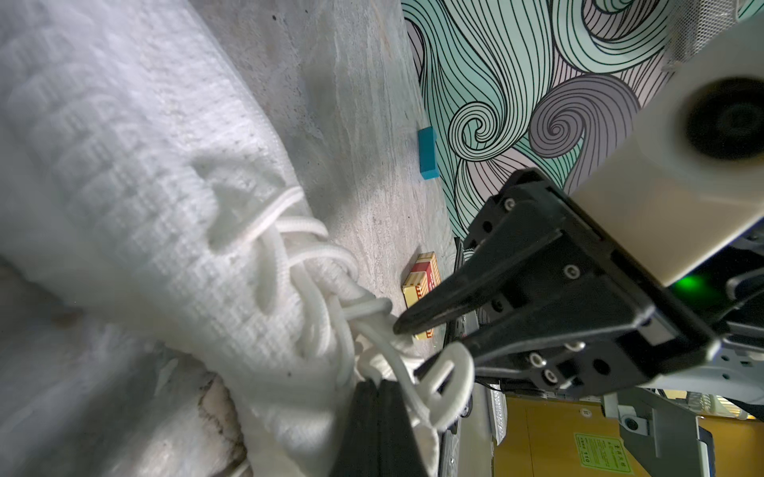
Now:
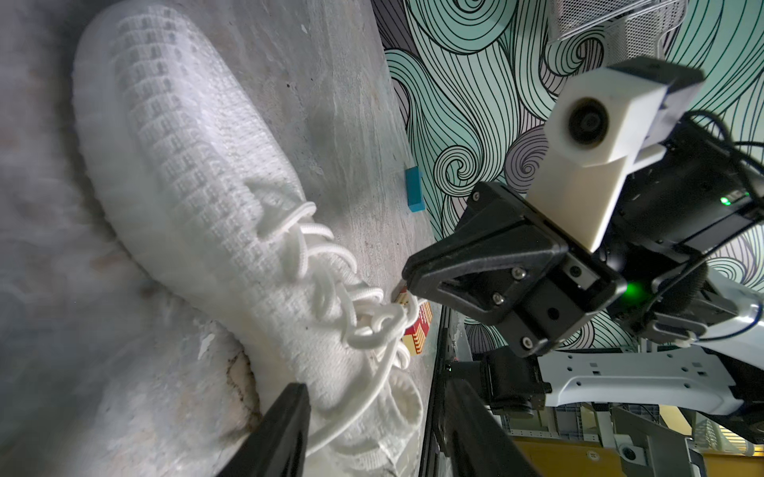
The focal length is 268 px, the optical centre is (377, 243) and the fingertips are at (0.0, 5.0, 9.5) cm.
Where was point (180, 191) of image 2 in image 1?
[72, 178]
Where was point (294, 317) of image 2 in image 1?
[271, 361]
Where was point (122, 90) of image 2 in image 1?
out of view
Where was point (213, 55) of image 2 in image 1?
out of view
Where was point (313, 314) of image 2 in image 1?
[298, 353]
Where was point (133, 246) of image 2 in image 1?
[22, 261]
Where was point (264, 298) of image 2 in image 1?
[225, 340]
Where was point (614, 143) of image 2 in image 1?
out of view
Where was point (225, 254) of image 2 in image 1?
[157, 278]
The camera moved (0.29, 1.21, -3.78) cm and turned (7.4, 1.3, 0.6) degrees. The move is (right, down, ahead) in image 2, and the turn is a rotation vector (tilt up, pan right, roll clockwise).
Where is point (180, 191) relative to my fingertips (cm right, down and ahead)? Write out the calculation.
Match in image 1: (72, 178)
Lens distortion: small
With the camera's turn undone = (72, 178) rotated by (-7.4, -1.3, -0.6) degrees = (64, 216)
Disparity in x = 64 - 180 = -116 px
Pixels from centre = 64 - 377 = -313 px
Depth = (focal length * move right - pixels from centre * move ahead) / disparity = (268 * 0.29 - (-313) * (-3.78)) / (-116) = (77.72 - 1183.14) / (-116) = -1105.42 / (-116) = 9.5 cm
Right of the camera = (x - centre x) * depth / focal length = (180 - 377) * 9.5 / 268 = -7.0 cm
Down from the camera = (y - centre y) * depth / focal length = (191 - 243) * 9.5 / 268 = -1.8 cm
Offset = (right, down, depth) - fingertips = (-7.0, -1.8, 9.5) - (0.0, 5.0, 9.5) = (-7.0, -6.8, 0.0) cm
Would the fingertips close on that exact spot? no
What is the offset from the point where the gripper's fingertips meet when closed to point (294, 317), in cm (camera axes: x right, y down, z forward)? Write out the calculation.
Match in image 1: (271, 361)
Lens distortion: small
With the camera's turn undone = (271, 361) rotated by (-7.4, -1.3, -0.6) degrees = (258, 408)
Disparity in y = 408 - 317 = 91 px
Pixels from centre = 408 - 243 = 165 px
Depth = (focal length * move down - pixels from centre * move ahead) / disparity = (268 * 1.21 - 165 * (-3.78)) / 91 = (324.28 - (-623.7)) / 91 = 947.98 / 91 = 10.4 cm
Right of the camera: about -3.2 cm
Down from the camera: about 2.7 cm
Offset = (right, down, depth) - fingertips = (-3.2, 2.7, 10.4) - (0.0, 5.0, 9.5) = (-3.2, -2.3, 0.9) cm
Would the fingertips close on that exact spot? no
